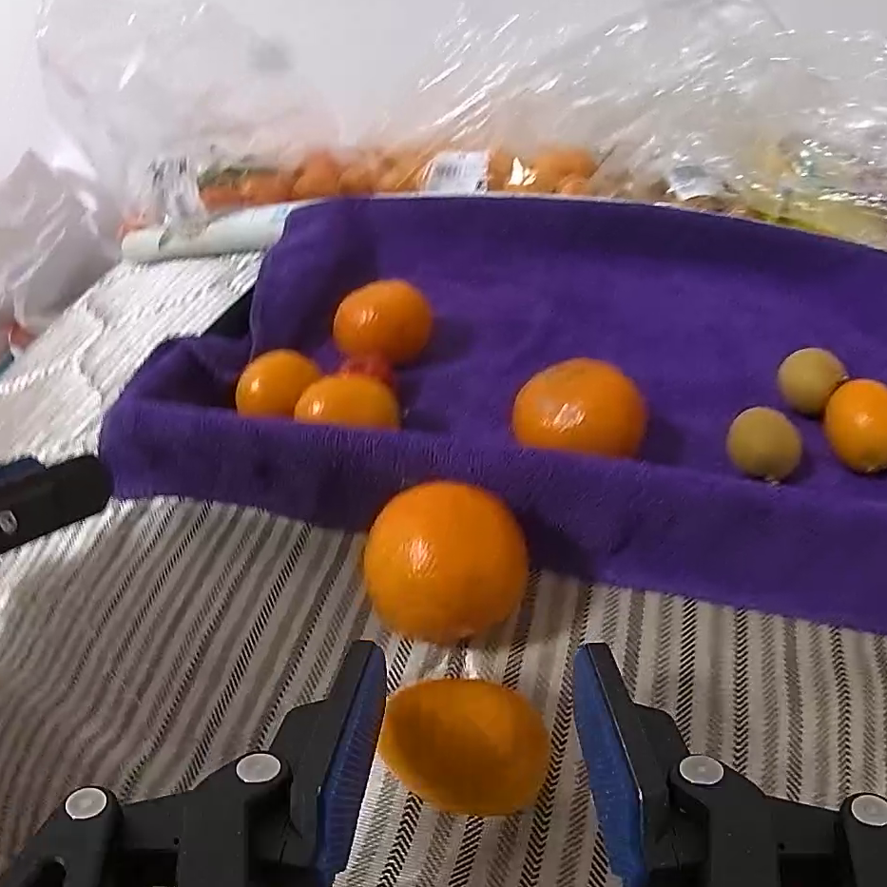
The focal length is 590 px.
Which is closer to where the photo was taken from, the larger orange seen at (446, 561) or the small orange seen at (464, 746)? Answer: The small orange.
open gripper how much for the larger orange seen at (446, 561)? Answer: 4.1 cm.
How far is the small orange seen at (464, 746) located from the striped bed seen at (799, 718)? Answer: 9.1 cm.
